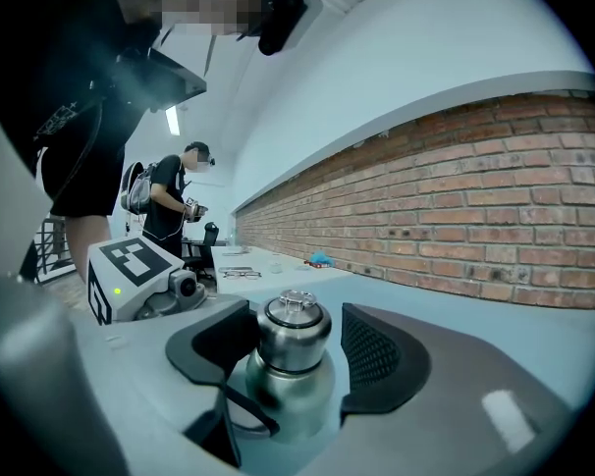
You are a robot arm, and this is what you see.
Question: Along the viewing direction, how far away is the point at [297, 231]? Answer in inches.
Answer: 45.0 in from the camera.

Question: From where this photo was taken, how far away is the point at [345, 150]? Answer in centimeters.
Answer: Roughly 73.4 cm.

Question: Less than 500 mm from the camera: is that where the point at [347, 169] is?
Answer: no

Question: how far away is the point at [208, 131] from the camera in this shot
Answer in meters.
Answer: Maybe 2.385 m.

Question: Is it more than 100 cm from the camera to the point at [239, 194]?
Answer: yes

